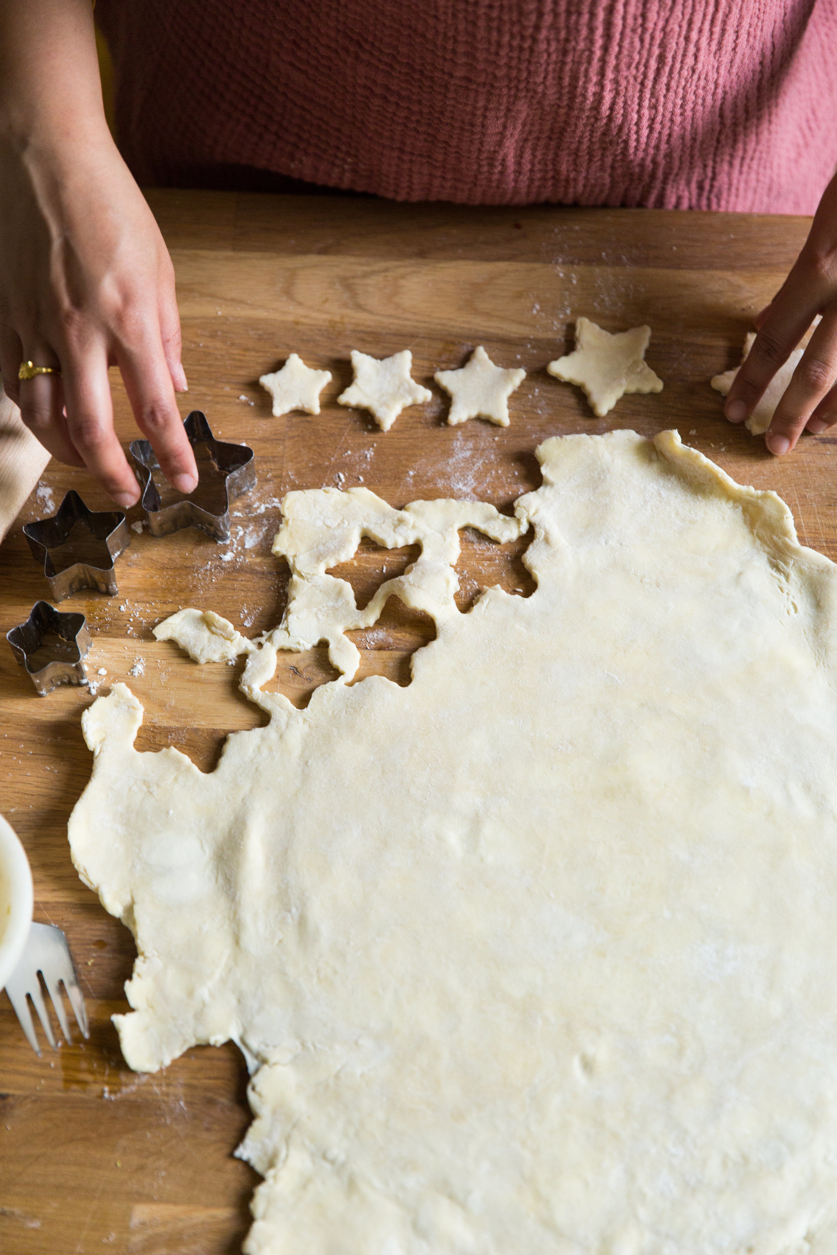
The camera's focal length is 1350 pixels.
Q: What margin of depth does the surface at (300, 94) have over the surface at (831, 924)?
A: 11.4 centimetres
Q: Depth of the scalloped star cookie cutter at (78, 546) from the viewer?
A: 53.8 centimetres
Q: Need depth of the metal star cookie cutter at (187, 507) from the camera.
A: 54.1 centimetres
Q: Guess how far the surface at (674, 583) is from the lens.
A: 52.9 centimetres
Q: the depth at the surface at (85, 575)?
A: 52.8 centimetres
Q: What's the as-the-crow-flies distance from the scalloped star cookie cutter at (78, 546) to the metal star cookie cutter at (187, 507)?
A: 4.6 centimetres
